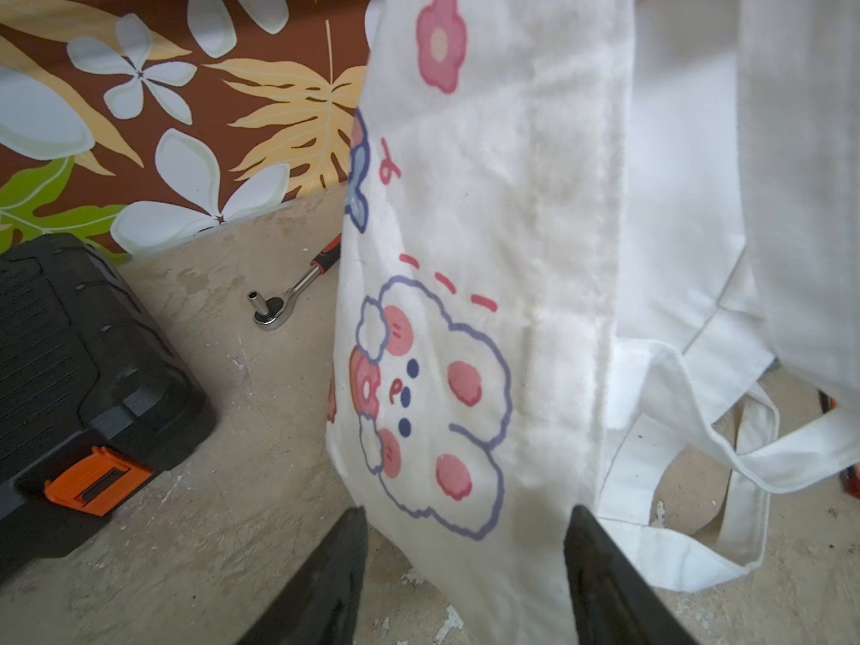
In a straight line, is the straps at (742, 527) more than 20 cm from where the gripper's fingertips are? Yes
which way does the pouch at (460, 198) need to move to get to the straps at (742, 527)? left or right? Right
Taking the straps at (742, 527) as the starting point, is the pouch at (460, 198) up or down in the frame? Up
does moving the straps at (742, 527) to the pouch at (460, 198) mean bringing it closer to the camera or farther from the camera? Closer
